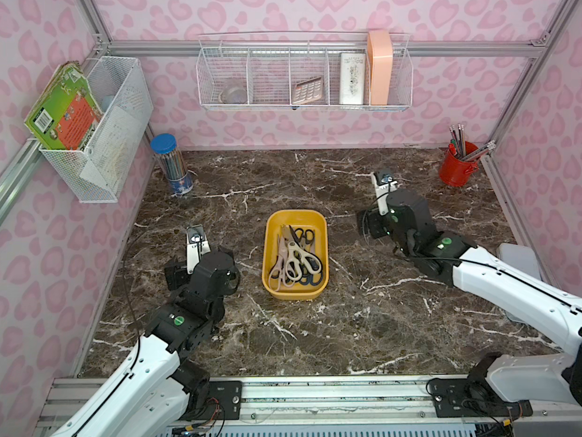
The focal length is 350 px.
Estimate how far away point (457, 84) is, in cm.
109.3
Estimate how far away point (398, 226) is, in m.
0.627
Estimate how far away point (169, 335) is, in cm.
54.2
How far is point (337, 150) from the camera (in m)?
1.228
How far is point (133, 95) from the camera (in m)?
0.964
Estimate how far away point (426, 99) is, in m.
1.128
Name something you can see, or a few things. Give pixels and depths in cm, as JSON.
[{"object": "green red booklet", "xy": [65, 112], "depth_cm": 73.1}, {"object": "pink calculator", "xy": [307, 91], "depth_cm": 96.0}, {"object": "white paper sheet", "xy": [110, 157], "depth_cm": 83.9}, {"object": "red pen cup", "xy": [459, 170], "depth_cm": 108.5}, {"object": "pink pencil case", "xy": [380, 42], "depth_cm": 83.6}, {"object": "blue lid pencil tube", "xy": [181, 181], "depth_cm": 108.1}]
